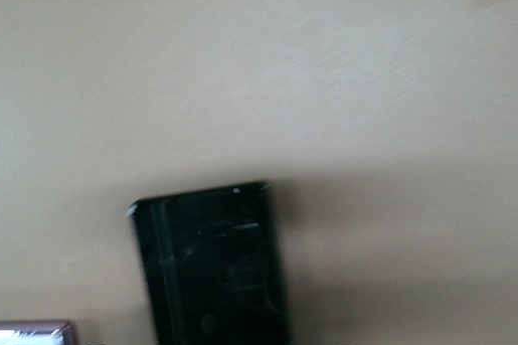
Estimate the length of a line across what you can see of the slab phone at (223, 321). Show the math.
Real span: about 6.9 cm
Opposite edges: (155, 332), (286, 311)
Span in the image = sqrt((286 - 155)^2 + (332 - 311)^2) = 133 px
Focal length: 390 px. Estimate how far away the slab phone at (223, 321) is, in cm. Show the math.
Depth = focal length * real span / span in the image = 390 * 6.9 / 133 = 20.2 cm
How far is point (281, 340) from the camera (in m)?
0.195
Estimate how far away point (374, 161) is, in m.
0.185
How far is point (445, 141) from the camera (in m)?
0.180
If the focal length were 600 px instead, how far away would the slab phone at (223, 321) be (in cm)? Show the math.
Depth = focal length * real span / span in the image = 600 * 6.9 / 133 = 31.1 cm
